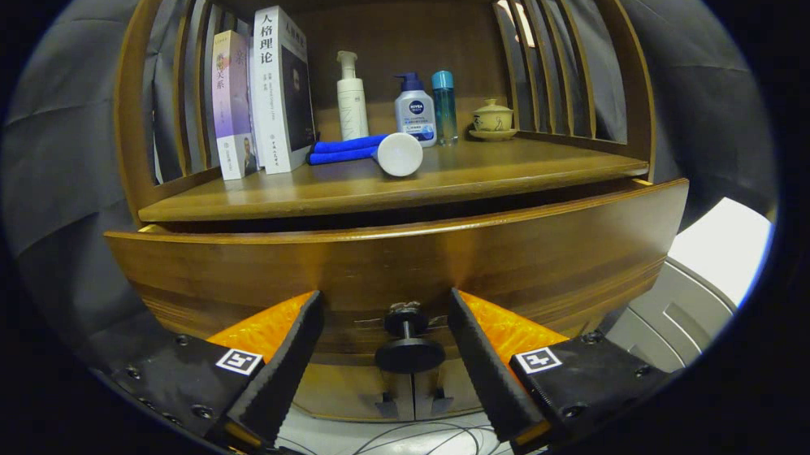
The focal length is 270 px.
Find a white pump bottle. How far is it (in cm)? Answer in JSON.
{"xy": [351, 98], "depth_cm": 39.8}
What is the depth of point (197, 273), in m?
0.132
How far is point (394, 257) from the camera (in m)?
0.129
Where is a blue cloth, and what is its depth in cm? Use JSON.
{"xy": [344, 147], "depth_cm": 35.4}
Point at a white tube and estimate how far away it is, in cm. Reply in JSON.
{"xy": [400, 153], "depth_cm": 21.2}
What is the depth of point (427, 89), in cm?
49.1
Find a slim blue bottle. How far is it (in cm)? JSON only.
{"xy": [443, 108], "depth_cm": 41.5}
